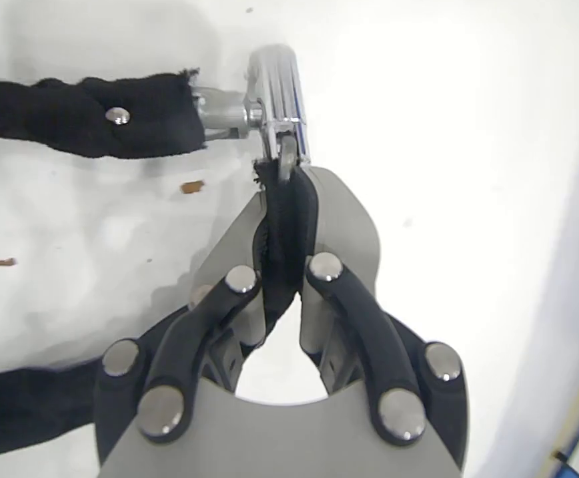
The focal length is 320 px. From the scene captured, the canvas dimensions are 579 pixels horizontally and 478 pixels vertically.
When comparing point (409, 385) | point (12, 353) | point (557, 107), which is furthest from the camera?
point (557, 107)

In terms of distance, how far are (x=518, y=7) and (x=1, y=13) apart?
0.254 meters

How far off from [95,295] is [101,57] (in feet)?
0.333

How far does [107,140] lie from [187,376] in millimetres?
82

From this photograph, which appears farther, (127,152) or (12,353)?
(12,353)

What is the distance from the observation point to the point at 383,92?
0.159m

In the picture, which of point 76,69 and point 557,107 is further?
point 557,107

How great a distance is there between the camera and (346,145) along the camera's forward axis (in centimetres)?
16.4

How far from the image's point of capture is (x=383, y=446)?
5.8cm

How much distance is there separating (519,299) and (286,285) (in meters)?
0.298

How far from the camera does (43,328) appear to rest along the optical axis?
145 millimetres

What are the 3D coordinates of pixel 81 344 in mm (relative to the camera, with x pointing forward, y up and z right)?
(156, -50, -99)

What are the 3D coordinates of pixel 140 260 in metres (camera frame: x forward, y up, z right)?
(0.148, -0.010, -0.069)

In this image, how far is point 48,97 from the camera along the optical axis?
9.8cm

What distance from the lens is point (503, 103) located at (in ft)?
0.641

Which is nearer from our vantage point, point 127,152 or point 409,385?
point 409,385

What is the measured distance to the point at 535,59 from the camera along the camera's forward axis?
0.190m

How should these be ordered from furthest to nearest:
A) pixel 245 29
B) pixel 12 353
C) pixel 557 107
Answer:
pixel 557 107 → pixel 12 353 → pixel 245 29

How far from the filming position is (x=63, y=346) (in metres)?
0.152

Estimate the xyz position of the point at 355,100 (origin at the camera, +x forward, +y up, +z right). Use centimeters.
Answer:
(15.5, 6.9, 3.2)

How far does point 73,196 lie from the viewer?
0.413 ft

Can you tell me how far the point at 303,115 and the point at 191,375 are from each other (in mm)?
83

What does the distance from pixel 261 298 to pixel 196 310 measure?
0.018 m
